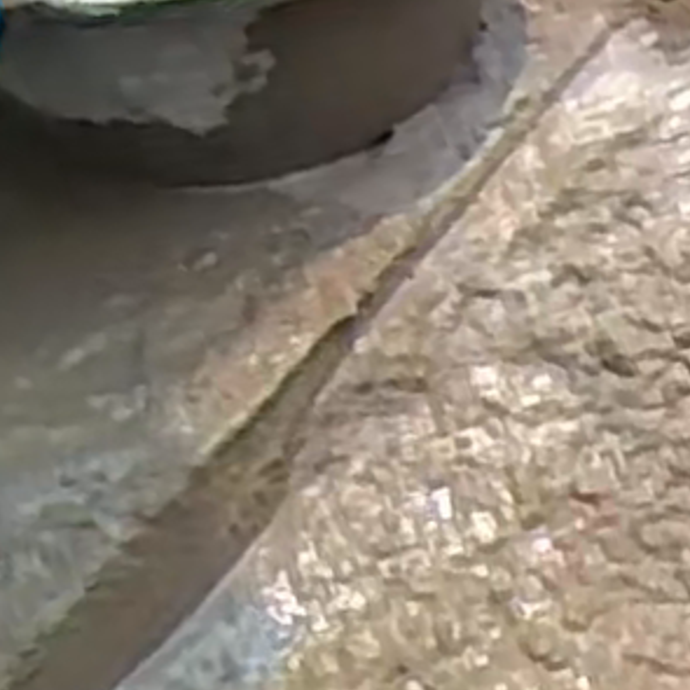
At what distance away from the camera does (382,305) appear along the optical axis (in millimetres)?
1255

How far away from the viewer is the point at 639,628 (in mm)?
1217

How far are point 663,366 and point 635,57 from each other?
282 mm

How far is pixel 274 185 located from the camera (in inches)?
51.04

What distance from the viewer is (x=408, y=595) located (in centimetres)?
120.6

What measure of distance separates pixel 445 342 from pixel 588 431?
0.12m

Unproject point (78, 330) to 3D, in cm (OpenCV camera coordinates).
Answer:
(-18.4, -1.0, 121.7)

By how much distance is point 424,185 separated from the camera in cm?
129.6

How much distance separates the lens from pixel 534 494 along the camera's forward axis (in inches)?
48.53

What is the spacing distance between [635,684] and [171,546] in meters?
0.34

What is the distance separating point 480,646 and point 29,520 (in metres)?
0.32

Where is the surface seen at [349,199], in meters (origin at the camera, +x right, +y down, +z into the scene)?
(0.004, -0.109, 1.286)

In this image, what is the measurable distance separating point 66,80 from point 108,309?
0.537ft

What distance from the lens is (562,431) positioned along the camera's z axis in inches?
49.17

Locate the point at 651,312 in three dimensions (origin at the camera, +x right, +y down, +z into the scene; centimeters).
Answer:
(23.2, -2.4, 128.5)

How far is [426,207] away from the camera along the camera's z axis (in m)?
1.29

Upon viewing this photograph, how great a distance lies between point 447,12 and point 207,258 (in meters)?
0.26

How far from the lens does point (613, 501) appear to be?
4.078ft
